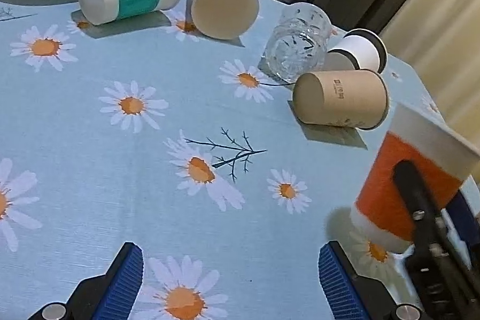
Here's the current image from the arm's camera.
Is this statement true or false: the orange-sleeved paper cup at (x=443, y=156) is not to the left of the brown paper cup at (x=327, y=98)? true
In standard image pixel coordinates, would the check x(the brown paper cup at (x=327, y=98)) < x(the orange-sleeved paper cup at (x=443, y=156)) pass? yes
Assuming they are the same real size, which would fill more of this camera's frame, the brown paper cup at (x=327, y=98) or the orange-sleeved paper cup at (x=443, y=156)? the orange-sleeved paper cup
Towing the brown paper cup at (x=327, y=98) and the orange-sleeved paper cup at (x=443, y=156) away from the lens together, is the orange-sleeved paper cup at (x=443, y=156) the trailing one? yes
